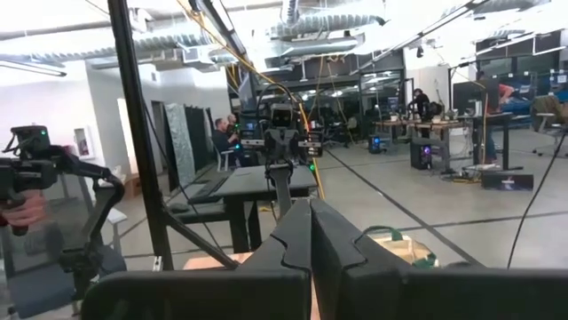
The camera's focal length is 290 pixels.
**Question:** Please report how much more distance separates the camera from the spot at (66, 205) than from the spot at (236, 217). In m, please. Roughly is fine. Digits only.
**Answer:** 0.5

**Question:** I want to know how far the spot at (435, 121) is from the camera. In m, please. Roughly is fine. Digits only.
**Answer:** 5.0

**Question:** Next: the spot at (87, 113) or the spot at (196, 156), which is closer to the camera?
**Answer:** spot at (87, 113)

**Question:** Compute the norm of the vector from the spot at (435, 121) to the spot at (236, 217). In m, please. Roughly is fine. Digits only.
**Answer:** 4.8

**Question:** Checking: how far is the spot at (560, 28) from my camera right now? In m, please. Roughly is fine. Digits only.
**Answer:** 5.0

